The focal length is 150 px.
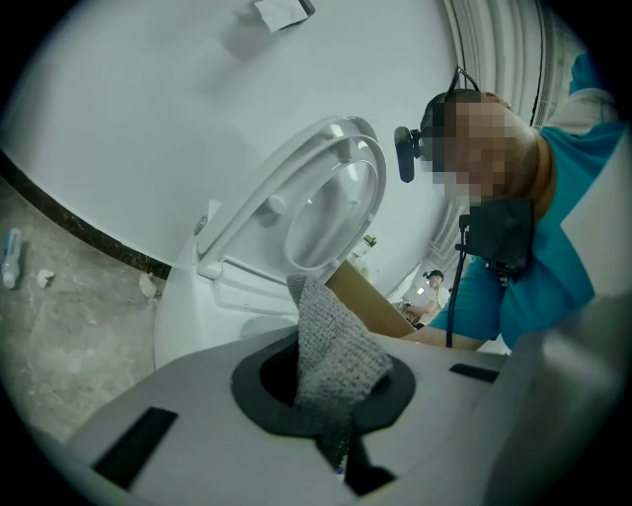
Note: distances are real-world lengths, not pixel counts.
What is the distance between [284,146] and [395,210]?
123.3 centimetres

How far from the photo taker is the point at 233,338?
200 millimetres

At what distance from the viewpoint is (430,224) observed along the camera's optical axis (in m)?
2.08

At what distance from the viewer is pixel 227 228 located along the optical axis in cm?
22.1

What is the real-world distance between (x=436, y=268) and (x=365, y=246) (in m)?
4.50

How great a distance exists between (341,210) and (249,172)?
13.96 inches

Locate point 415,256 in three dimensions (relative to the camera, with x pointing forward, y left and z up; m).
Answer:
(2.756, -2.091, -0.094)

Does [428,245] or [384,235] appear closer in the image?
[384,235]

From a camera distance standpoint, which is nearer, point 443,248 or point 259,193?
point 259,193

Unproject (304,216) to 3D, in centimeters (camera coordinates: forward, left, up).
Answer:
(38.9, 2.7, 9.4)

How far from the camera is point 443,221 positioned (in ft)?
7.40

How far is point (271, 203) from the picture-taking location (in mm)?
225

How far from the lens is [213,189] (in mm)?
436

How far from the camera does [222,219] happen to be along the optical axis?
220 mm

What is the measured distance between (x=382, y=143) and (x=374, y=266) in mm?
1286

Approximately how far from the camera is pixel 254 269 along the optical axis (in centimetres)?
30.1
